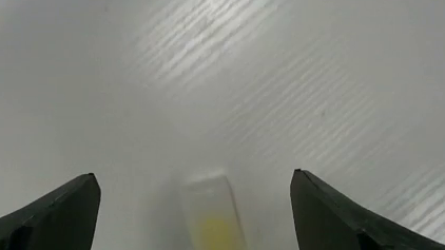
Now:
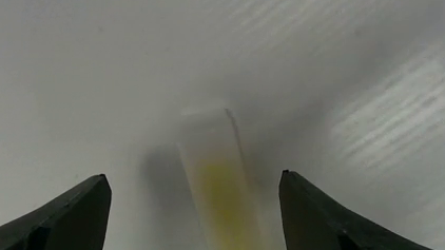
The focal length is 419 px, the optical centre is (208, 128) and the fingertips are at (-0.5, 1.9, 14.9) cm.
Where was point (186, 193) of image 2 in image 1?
[188, 247]
